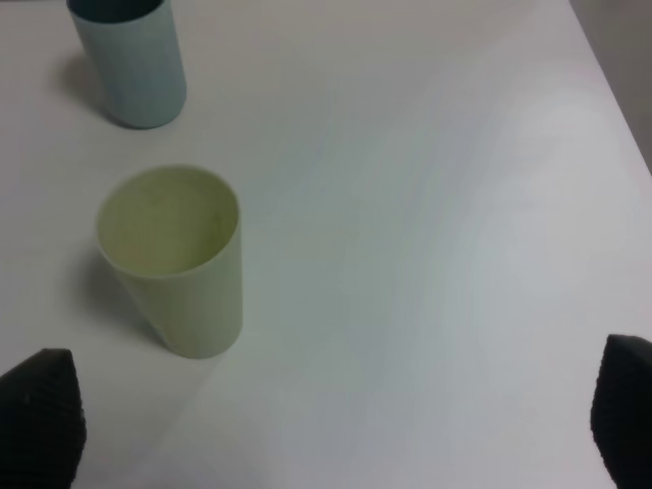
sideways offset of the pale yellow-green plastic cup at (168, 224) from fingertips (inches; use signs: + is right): -3.5
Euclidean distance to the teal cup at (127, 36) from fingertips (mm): 381
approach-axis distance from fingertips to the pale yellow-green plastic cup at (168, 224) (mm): 247
